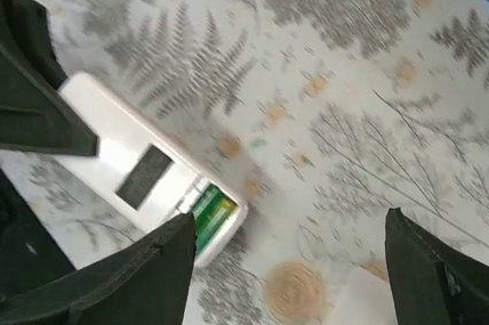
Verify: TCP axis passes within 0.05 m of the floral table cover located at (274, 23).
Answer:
No.
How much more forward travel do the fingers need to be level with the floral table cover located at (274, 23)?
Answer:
226 mm.
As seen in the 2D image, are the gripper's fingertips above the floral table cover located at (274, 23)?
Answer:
No.
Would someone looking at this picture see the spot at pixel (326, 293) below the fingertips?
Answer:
Yes.
